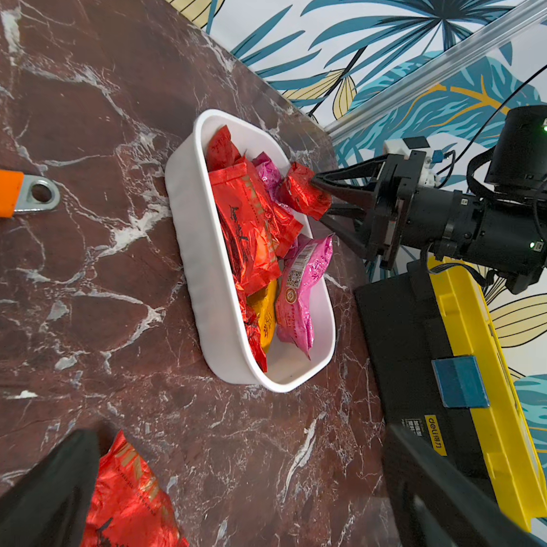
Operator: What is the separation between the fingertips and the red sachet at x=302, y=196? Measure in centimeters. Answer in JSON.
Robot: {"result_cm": 27.7}
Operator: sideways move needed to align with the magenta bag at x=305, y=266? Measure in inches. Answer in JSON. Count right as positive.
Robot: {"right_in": 2.6}
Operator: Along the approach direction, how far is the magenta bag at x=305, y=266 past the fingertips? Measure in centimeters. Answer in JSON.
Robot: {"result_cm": 22.1}
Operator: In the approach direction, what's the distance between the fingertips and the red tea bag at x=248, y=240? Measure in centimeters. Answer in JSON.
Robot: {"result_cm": 20.3}
